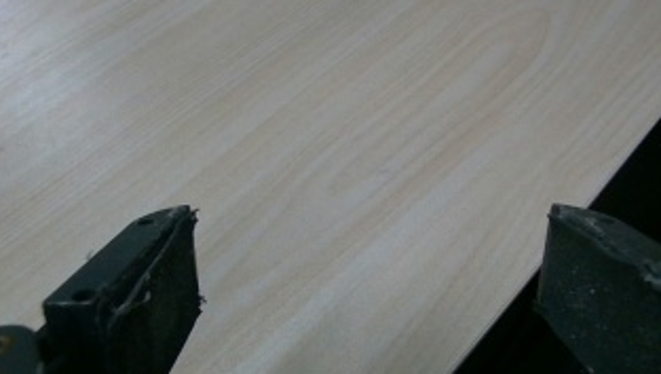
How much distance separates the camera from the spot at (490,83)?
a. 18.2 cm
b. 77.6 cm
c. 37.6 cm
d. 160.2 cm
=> a. 18.2 cm
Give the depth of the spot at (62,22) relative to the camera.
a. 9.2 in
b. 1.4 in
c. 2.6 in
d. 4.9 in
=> a. 9.2 in
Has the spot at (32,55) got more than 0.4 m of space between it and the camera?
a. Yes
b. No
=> b. No
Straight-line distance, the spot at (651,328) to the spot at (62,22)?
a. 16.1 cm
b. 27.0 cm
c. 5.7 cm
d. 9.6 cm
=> b. 27.0 cm
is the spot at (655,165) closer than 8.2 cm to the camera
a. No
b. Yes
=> a. No
